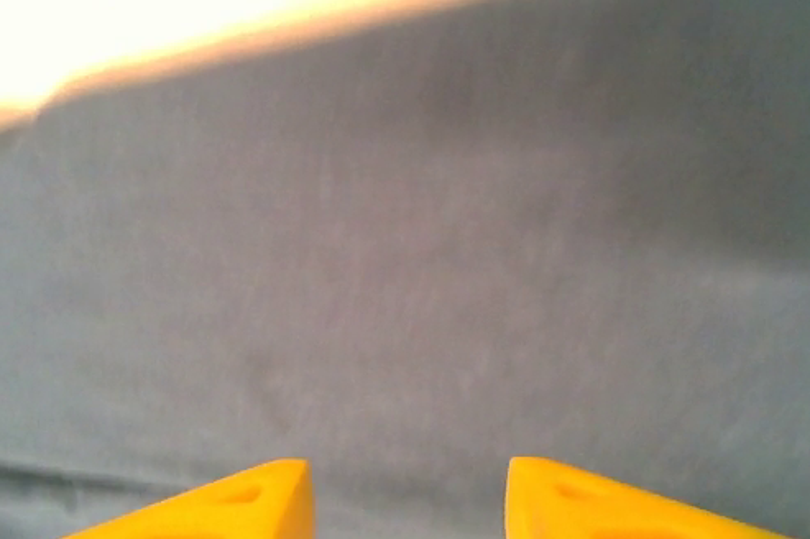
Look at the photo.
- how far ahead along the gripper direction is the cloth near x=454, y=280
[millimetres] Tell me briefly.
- 54 mm along the approach axis.
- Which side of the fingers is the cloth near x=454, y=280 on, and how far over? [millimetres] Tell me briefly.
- It's 11 mm to the right.
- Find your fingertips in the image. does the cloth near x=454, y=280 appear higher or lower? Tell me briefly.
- The cloth near x=454, y=280 is higher in the image.
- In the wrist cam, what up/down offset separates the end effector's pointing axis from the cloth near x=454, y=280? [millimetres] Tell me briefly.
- Go 5 mm up.
